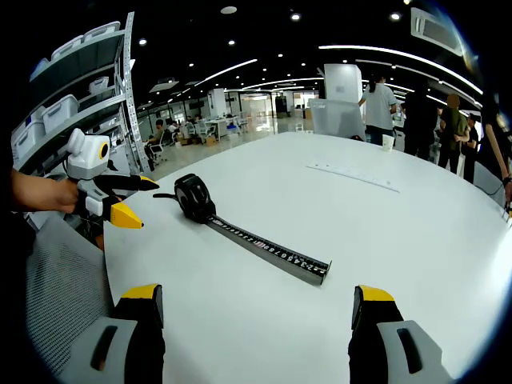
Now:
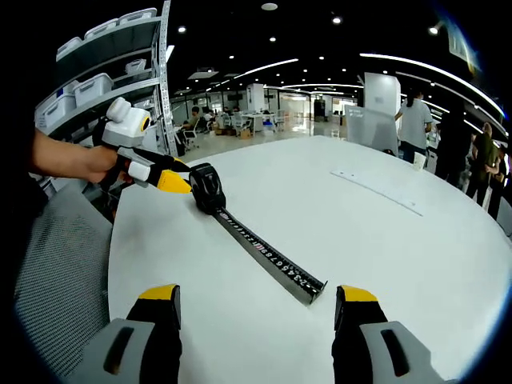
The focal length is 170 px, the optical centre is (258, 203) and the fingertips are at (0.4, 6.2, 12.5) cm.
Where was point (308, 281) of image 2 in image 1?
[314, 265]
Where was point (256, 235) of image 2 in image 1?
[254, 235]
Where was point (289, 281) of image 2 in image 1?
[296, 269]
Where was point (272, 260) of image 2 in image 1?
[276, 254]
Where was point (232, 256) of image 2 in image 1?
[233, 257]
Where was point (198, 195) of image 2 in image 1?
[187, 206]
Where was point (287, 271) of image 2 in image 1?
[293, 261]
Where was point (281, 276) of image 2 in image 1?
[288, 266]
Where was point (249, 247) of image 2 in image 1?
[250, 247]
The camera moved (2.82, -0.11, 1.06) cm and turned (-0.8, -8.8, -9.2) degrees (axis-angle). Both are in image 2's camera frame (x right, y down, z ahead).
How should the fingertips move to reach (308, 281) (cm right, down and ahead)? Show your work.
In image 1: (314, 265)
Lens distortion: significant, but it mostly cancels in the depth
With the camera's turn undone = (314, 265) rotated by (0.8, 8.8, 9.2) degrees = (333, 277)
Parallax in x = 333 − 308 = 25 px
Pixels from centre = 333 − 258 = 75 px
Depth = (focal length × move right − pixels from centre × move ahead) ÷ parallax = (170 × 2.82 − 75 × 1.06) ÷ 25 = (479.4 − 79.5) ÷ 25 = 399.9 ÷ 25 = 16.0 cm
Right of the camera ≈ 5.3 cm
Down from the camera ≈ 8.2 cm
Offset = (right, down, depth) − fingertips = (5.3, 8.2, 16.0) − (0.4, 6.2, 12.5) = (4.9, 2.0, 3.5) cm
Between the fingers? no
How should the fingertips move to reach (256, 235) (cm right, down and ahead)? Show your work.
In image 1: (254, 235)
Lens distortion: small
With the camera's turn undone = (254, 235) rotated by (0.8, 8.8, 9.2) degrees = (275, 234)
Parallax in x = 275 − 256 = 19 px
Pixels from centre = 275 − 258 = 17 px
Depth = (focal length × move right − pixels from centre × move ahead) ÷ parallax = (170 × 2.82 − 17 × 1.06) ÷ 19 = (479.4 − 18.02) ÷ 19 = 461.38 ÷ 19 = 24.3 cm
Right of the camera = (x − centre x) × depth ÷ focal length = (256 − 258) × 24.3 ÷ 170 = -0.3 cm
Down from the camera = (y − centre y) × depth ÷ focal length = (235 − 203) × 24.3 ÷ 170 = 4.6 cm
Offset = (right, down, depth) − fingertips = (-0.3, 4.6, 24.3) − (0.4, 6.2, 12.5) = (-0.7, -1.6, 11.8) cm
Between the fingers? no
